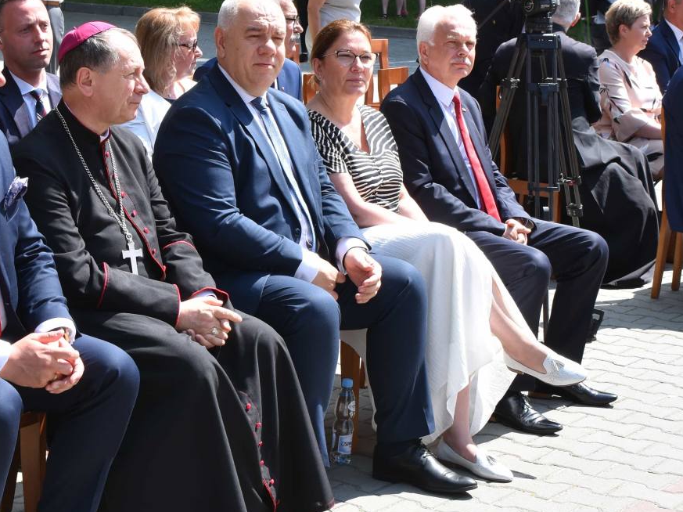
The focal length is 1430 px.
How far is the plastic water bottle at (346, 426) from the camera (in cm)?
517.6
